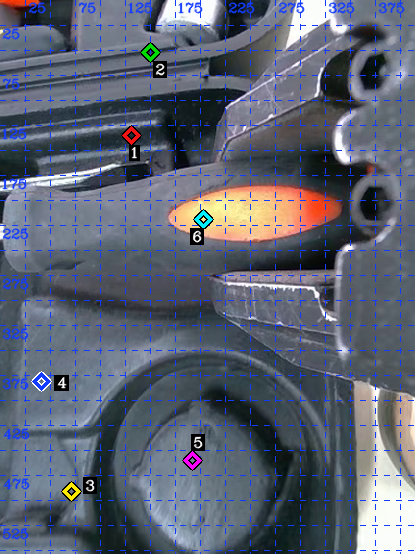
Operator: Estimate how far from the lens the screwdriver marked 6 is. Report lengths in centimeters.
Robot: About 8.1 cm
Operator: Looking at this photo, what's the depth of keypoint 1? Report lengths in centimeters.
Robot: About 12.2 cm
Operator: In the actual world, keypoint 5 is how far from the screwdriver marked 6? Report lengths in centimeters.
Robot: About 5.4 cm
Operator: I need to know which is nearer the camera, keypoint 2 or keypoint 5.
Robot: Keypoint 5
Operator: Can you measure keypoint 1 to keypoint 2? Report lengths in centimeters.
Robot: About 2.4 cm
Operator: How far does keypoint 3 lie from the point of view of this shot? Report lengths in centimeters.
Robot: About 10.2 cm
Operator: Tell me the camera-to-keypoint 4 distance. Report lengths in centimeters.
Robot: About 10.5 cm
